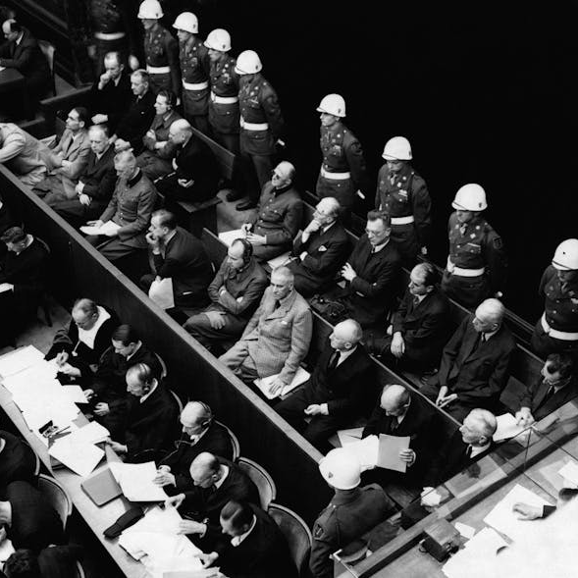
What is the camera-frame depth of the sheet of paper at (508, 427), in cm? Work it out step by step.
Opposite edges: (496, 427), (528, 427)
Actual span parallel to the image plane ≈ 19.8 cm
Span in the image = 528 − 496 = 32 px
Focal length ≈ 850 px
Depth = focal length × actual span / span in the image = 850 × 19.8 / 32 = 525.9 cm
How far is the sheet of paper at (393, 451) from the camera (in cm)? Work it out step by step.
Opposite edges: (394, 436), (391, 470)
Actual span parallel to the image plane ≈ 21.1 cm
Span in the image = √((394 − 391)² + (470 − 436)²) = 34 px
Depth = focal length × actual span / span in the image = 850 × 21.1 / 34 = 527.5 cm
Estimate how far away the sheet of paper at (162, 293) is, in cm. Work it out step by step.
Opposite edges: (163, 278), (163, 310)
Actual span parallel to the image plane ≈ 25.4 cm
Span in the image = 310 − 278 = 32 px
Depth = focal length × actual span / span in the image = 850 × 25.4 / 32 = 674.7 cm
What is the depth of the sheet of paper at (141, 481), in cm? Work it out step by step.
Opposite edges: (109, 464), (167, 497)
Actual span parallel to the image plane ≈ 40.2 cm
Span in the image = √((167 − 109)² + (497 − 464)²) = 67 px
Depth = focal length × actual span / span in the image = 850 × 40.2 / 67 = 510.0 cm
